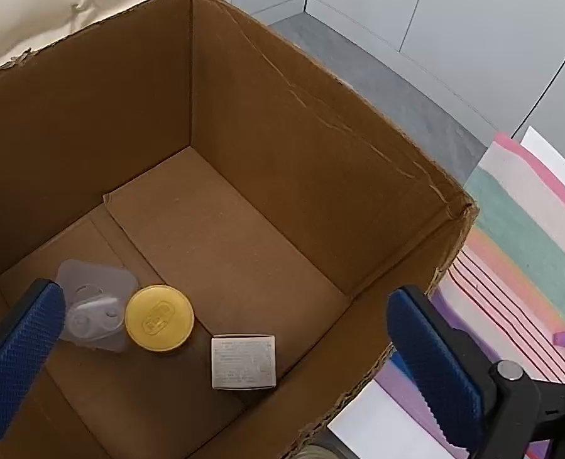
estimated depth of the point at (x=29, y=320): 8 cm
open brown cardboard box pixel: (x=272, y=80)
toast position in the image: not in the image
